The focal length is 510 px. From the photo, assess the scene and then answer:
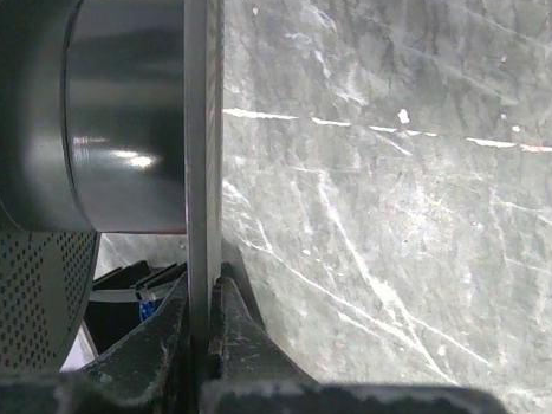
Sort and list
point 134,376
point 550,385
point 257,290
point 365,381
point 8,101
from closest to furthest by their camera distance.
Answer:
point 134,376 < point 8,101 < point 550,385 < point 365,381 < point 257,290

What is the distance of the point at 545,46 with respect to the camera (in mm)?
256

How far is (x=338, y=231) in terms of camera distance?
0.365 meters

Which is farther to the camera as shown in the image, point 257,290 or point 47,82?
point 257,290

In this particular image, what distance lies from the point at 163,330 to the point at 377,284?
281 millimetres

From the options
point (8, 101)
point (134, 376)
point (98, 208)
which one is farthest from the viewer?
point (98, 208)

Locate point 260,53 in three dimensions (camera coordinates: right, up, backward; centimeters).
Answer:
(-1.1, 10.4, -35.1)

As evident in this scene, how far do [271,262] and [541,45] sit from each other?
0.239 meters

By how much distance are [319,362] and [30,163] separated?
0.327 m

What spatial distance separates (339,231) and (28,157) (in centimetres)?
24.9

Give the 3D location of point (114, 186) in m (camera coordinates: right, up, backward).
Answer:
(-0.051, 0.006, -0.157)

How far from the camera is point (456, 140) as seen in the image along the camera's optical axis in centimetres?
29.6

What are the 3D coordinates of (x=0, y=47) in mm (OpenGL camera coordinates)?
(-79, 46, -141)

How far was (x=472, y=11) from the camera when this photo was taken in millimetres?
269

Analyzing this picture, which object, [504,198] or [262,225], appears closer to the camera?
[504,198]

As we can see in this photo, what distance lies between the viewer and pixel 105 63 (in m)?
0.148

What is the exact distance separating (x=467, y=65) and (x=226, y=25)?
0.543 ft

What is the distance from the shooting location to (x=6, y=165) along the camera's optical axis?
145 millimetres

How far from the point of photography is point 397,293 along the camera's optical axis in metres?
0.354

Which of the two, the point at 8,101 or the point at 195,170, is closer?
the point at 195,170

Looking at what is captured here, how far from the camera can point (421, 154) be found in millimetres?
311

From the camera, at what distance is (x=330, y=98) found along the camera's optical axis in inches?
13.09
